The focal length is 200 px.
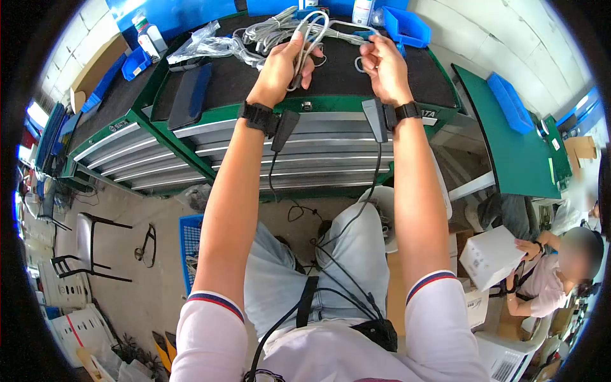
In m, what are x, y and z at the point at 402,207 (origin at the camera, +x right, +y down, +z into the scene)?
(0.133, 0.022, 0.281)

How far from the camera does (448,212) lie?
29.40 inches

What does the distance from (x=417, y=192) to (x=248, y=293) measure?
1.724 ft

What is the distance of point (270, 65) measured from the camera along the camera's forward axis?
0.231 m

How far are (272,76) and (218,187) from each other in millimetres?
172

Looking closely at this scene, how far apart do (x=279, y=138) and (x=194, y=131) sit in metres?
0.216

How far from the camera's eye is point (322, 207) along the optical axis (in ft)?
3.391

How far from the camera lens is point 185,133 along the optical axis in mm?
343

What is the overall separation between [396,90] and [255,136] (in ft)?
0.740

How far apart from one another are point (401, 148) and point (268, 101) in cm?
21.2

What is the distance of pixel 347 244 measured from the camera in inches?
21.69

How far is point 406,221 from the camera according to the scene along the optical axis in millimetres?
274

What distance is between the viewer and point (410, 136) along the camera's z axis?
10.29 inches

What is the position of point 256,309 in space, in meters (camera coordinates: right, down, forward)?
(-0.176, 0.342, 0.482)

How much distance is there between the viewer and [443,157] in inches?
45.53

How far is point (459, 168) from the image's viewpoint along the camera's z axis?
3.859 ft

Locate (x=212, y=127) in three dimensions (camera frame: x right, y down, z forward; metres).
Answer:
(-0.217, -0.138, 0.352)

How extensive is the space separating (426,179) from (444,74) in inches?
13.20
